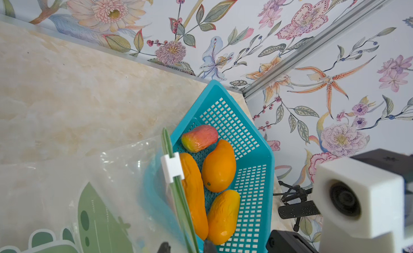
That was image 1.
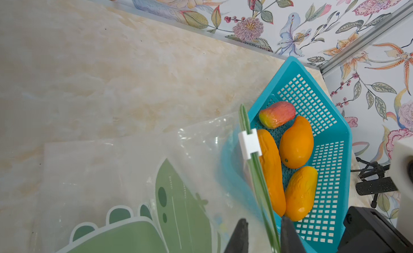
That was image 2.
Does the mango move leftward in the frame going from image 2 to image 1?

yes

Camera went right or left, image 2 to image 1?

right

